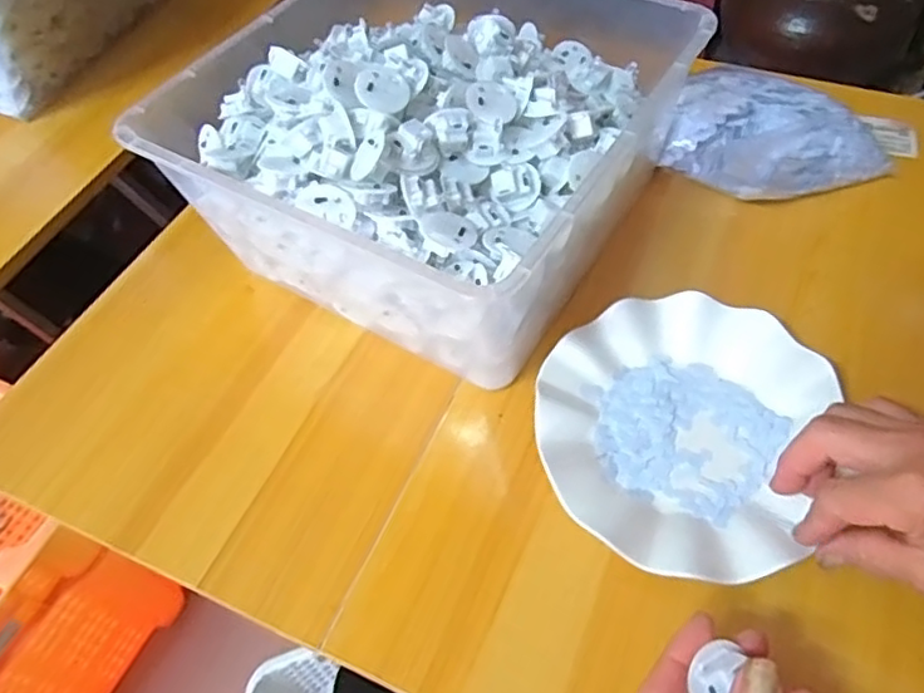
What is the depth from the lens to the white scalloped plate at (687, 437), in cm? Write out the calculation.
Edges: (534, 402), (842, 402)
Actual span across the line of sight ≈ 19.0 cm
Span in pixels = 842 - 534 = 308 px
Focal length ≈ 710 px
Distance = focal length · actual span / span in pixels = 710 · 19.0 / 308 = 43.8 cm
